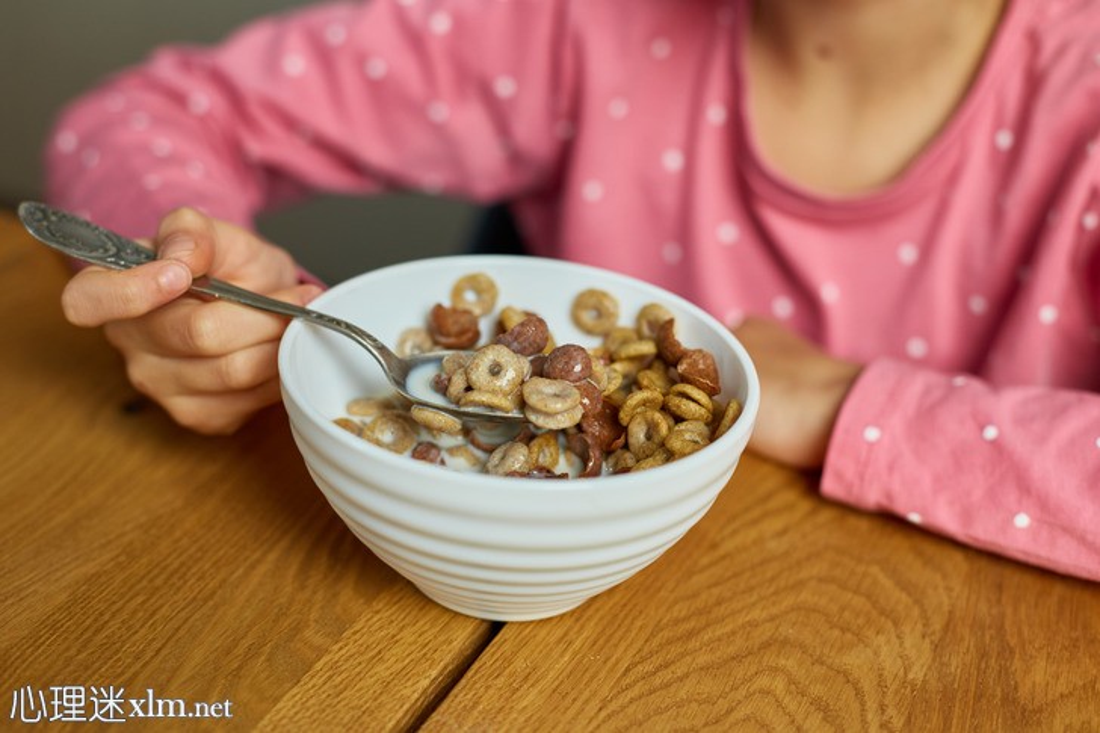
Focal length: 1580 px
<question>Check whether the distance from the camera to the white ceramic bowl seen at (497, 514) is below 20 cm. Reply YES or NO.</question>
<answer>NO</answer>
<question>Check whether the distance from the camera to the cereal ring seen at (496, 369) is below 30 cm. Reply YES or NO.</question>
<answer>NO</answer>
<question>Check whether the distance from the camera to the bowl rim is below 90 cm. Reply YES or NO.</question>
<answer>YES</answer>
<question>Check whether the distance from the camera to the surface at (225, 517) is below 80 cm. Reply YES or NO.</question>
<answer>YES</answer>
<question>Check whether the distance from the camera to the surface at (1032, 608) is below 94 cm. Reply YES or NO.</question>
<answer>YES</answer>
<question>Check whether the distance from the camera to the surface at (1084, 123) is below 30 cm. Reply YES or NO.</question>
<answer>NO</answer>
